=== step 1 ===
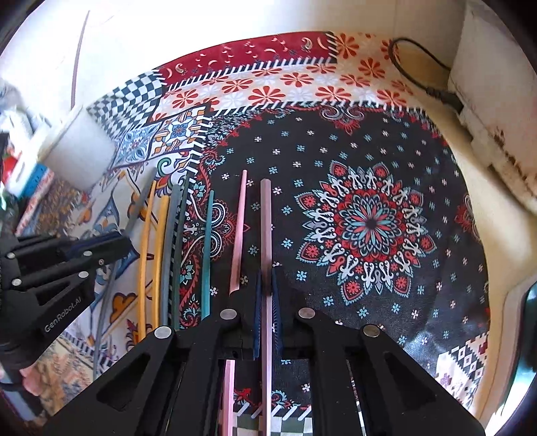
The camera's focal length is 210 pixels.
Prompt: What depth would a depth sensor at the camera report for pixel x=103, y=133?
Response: Around 192 mm.

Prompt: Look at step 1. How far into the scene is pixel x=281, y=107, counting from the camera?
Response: Around 189 mm.

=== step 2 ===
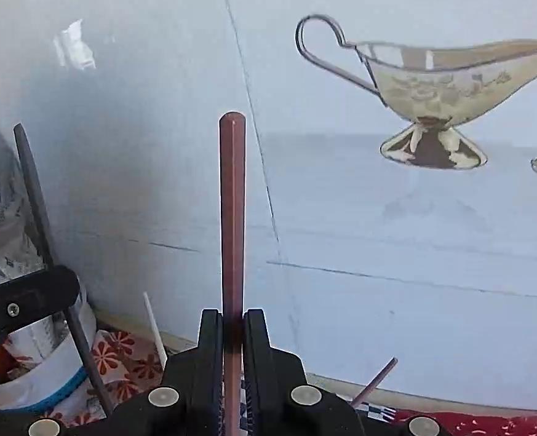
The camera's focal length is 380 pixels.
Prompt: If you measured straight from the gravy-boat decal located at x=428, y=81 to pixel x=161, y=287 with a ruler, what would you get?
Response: Around 288 mm.

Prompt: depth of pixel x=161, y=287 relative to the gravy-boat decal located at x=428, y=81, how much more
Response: Around 186 mm.

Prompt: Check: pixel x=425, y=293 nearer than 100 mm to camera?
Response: No.

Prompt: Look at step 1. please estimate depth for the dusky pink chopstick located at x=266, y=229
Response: Around 137 mm.

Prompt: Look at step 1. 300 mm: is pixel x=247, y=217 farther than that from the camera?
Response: No.

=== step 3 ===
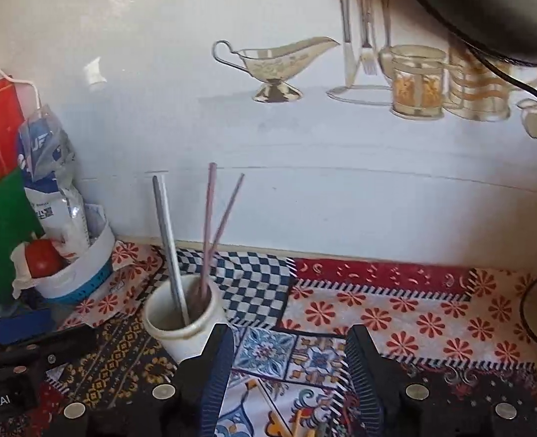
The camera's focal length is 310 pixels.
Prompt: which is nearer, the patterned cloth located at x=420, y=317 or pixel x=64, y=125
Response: The patterned cloth located at x=420, y=317.

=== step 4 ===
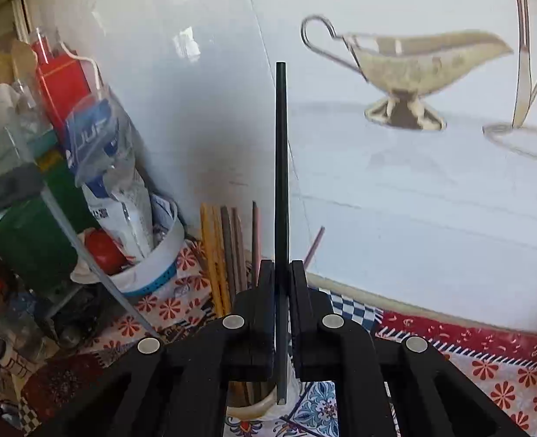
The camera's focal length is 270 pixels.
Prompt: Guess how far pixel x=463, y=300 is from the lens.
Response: Around 215 mm.

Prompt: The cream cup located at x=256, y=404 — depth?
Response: Around 183 mm.

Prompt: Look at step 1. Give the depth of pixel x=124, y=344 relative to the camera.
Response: Around 117 mm.

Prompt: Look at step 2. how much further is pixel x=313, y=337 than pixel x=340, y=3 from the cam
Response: Around 139 mm.

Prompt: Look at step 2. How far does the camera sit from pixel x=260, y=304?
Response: Around 297 mm.

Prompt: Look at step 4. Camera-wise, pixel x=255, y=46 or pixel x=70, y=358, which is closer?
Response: Pixel x=255, y=46.

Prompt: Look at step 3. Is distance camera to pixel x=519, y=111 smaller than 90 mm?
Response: No.

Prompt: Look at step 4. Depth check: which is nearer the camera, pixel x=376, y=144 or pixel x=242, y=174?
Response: Pixel x=376, y=144.

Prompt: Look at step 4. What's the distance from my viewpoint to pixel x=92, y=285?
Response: Around 375 mm.

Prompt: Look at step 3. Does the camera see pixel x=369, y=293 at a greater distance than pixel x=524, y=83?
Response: Yes.

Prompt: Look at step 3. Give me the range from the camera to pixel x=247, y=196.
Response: Around 404 mm.

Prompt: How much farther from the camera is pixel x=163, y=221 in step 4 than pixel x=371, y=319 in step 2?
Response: 155 mm.

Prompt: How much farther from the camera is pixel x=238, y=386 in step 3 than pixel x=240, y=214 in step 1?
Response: 169 mm.

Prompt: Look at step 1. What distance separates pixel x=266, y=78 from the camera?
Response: Around 215 mm.

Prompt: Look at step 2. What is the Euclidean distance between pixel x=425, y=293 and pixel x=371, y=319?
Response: Around 49 mm.

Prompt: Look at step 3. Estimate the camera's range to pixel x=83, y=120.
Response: Around 414 mm.

